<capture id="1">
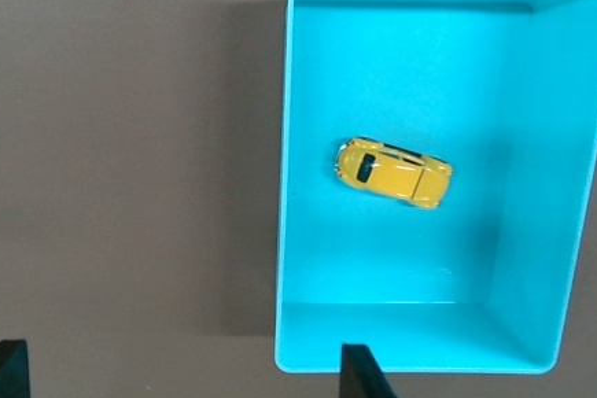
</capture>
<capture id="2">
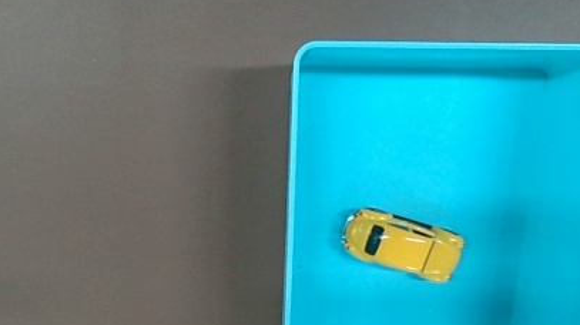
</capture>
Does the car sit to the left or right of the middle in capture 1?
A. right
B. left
A.
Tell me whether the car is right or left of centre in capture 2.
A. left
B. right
B.
